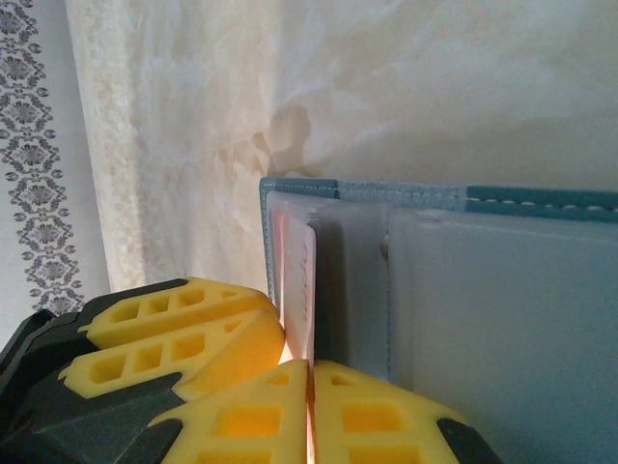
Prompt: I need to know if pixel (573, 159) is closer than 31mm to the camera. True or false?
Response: False.

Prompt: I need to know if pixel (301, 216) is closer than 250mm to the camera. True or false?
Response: True.

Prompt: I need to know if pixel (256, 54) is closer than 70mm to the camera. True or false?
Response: False.

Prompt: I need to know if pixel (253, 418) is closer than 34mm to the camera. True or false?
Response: False.

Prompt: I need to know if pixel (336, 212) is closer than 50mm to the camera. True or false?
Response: False.

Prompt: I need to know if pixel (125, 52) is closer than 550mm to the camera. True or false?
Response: True.

